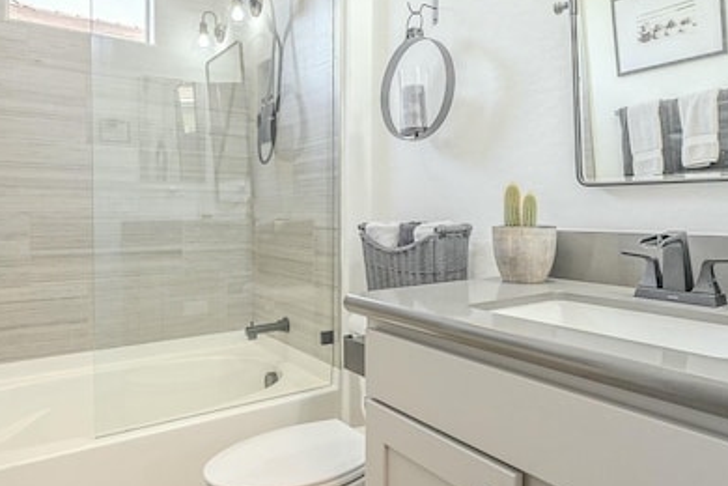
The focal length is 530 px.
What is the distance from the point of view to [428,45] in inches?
69.2

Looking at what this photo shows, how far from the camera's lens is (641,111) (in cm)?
116

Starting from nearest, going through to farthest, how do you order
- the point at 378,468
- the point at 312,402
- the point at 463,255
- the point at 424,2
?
the point at 378,468 → the point at 463,255 → the point at 424,2 → the point at 312,402

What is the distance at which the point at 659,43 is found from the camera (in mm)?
1121

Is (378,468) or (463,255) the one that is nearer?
(378,468)

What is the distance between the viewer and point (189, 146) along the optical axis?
2252mm

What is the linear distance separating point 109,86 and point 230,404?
128cm

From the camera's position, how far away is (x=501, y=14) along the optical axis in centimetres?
150

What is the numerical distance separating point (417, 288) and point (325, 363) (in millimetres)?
1149

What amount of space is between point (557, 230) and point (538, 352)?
697mm

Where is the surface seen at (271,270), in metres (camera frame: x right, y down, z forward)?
(-0.40, 0.11, 2.38)

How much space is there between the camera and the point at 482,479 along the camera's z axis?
827 mm

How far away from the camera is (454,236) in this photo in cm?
150

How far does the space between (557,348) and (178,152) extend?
1901 mm

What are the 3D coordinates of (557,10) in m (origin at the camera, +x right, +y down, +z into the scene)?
(0.52, -0.62, 1.32)

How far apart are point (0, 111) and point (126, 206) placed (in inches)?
29.1

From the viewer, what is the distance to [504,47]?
1492mm

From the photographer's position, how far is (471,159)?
5.32 feet

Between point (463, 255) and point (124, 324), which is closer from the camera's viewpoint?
point (463, 255)

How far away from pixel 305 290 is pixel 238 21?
3.98 ft

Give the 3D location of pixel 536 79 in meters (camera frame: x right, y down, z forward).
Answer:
(0.48, -0.46, 1.40)

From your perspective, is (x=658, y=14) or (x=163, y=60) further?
(x=163, y=60)

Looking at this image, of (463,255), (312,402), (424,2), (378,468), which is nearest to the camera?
(378,468)
